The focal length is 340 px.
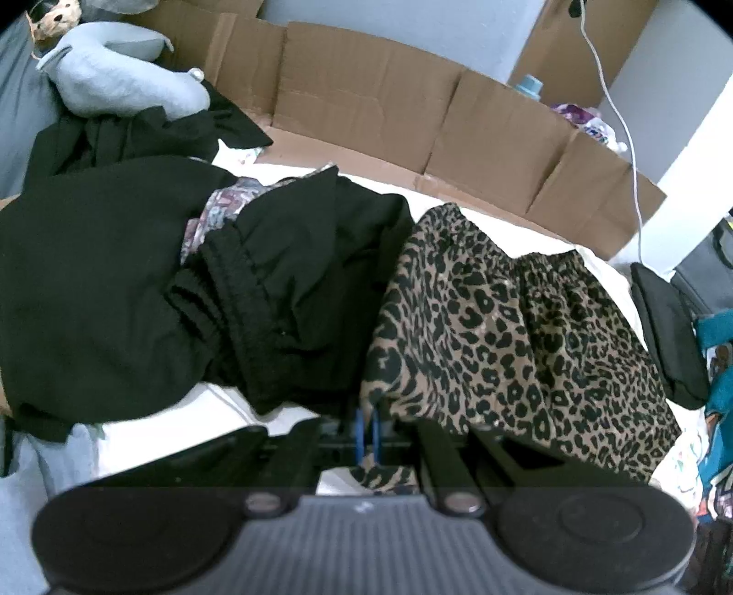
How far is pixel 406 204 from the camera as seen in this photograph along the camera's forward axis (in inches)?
15.50

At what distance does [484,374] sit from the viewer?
0.348 metres

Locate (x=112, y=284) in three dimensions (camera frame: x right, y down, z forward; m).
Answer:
(-0.201, -0.024, 0.214)

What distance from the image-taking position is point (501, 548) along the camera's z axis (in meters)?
0.045

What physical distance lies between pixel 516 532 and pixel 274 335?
0.239 metres

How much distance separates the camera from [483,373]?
34.8 centimetres

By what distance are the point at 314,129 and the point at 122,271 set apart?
1.459ft

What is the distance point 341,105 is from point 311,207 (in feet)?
0.952

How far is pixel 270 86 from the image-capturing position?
1.579 ft

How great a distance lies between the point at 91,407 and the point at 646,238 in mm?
880

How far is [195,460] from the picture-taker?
2.91 inches

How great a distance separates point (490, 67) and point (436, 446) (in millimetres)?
575

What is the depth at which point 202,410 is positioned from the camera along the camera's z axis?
0.850 feet

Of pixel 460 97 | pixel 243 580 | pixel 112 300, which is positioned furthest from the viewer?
pixel 460 97

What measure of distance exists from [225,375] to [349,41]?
50.2cm

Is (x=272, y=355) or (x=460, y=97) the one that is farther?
(x=460, y=97)

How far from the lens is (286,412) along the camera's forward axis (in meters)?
0.278

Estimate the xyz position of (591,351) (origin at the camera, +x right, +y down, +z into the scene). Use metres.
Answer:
(0.331, 0.054, 0.422)

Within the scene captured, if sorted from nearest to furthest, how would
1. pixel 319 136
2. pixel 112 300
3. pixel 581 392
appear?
pixel 112 300, pixel 581 392, pixel 319 136

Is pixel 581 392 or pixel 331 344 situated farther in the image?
pixel 581 392

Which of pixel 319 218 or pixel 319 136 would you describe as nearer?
pixel 319 218

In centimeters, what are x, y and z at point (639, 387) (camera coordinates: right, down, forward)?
(42.0, 11.1, 39.2)

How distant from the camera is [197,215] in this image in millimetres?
303
